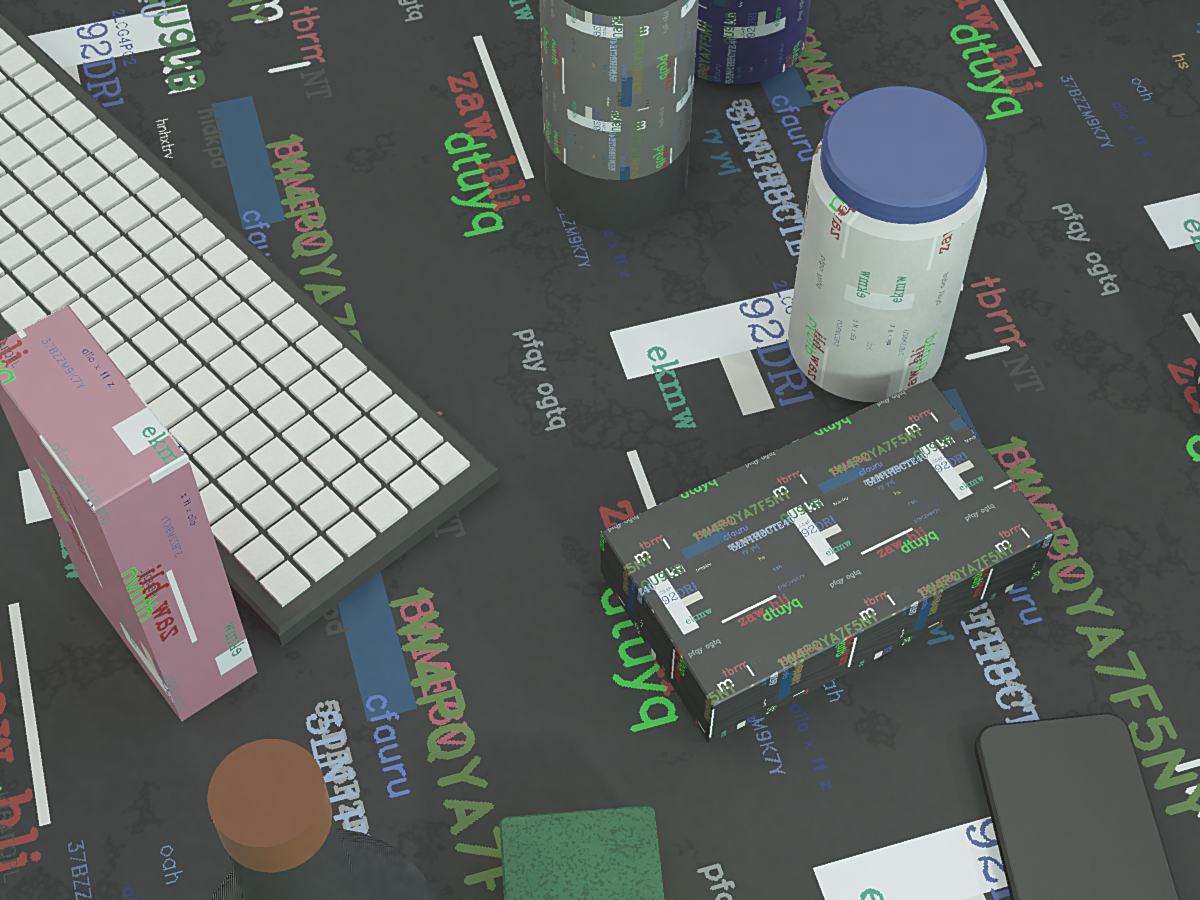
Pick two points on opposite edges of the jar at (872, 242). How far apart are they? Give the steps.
Physical size ≈ 7.5 cm
Edges: (802, 232), (968, 256)
Apparent size = √((968 - 802)² + (256 - 232)²) = 168 px
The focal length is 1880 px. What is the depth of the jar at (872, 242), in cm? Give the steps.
Distance from the camera = focal length × physical size / apparent size = 1880 × 7.5 / 168 = 83.9 cm
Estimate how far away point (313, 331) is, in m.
0.924
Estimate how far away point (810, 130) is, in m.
1.023
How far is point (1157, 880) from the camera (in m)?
0.777
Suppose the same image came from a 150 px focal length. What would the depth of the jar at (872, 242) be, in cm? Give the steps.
Distance from the camera = focal length × physical size / apparent size = 150 × 7.5 / 168 = 6.7 cm
